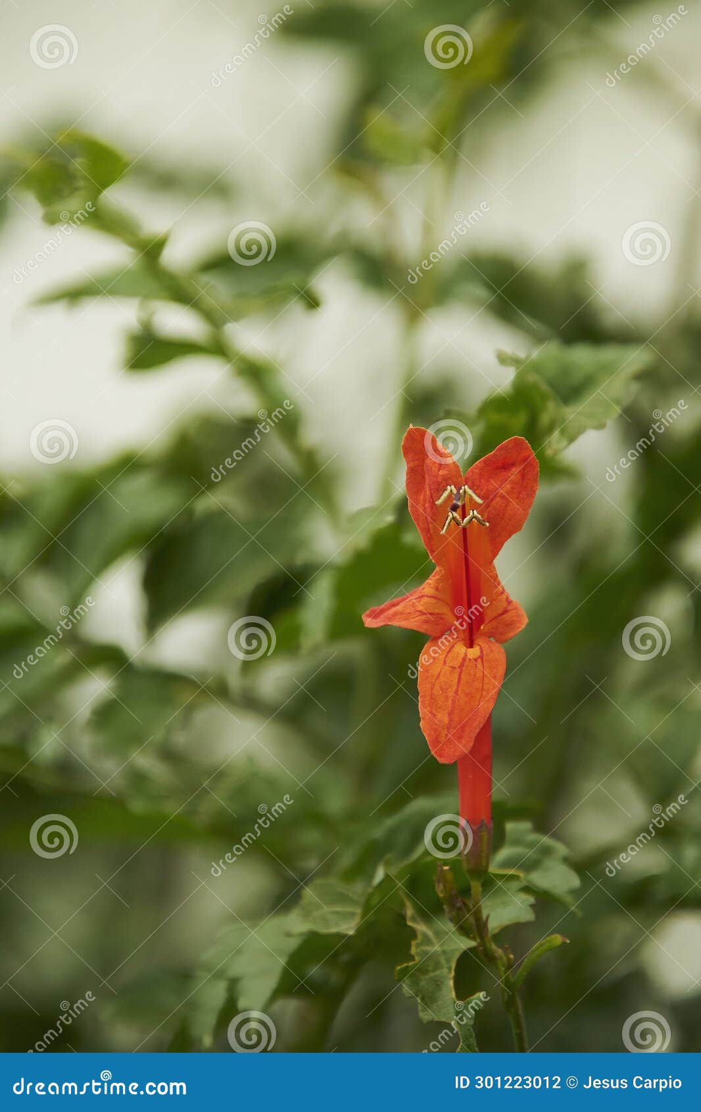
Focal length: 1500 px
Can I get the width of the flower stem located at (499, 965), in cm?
0.2 centimetres
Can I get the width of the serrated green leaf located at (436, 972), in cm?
1.0 centimetres
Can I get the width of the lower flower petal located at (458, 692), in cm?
0.9 centimetres
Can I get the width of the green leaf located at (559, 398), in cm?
1.6 centimetres
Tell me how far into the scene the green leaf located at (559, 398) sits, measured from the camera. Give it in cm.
20.2 centimetres
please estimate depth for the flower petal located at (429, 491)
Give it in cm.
17.9 centimetres
